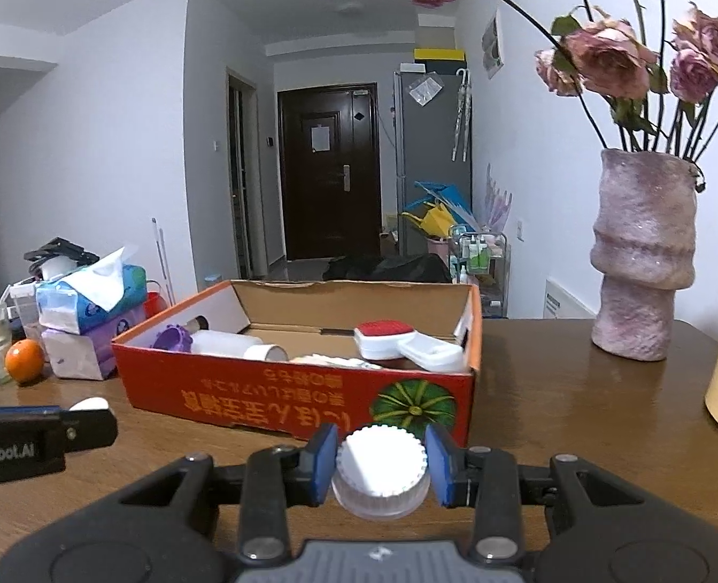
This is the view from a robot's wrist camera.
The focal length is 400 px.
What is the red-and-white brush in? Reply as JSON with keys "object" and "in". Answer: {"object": "red-and-white brush", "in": "cardboard box"}
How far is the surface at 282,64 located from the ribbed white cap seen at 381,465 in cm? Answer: 496
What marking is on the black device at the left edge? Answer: It has white lettering that ends in "ot.AI".
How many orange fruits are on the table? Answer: There is one orange fruit on the table.
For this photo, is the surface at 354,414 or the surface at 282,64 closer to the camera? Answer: surface at 354,414
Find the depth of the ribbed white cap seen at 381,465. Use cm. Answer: 12
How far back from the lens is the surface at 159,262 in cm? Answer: 261
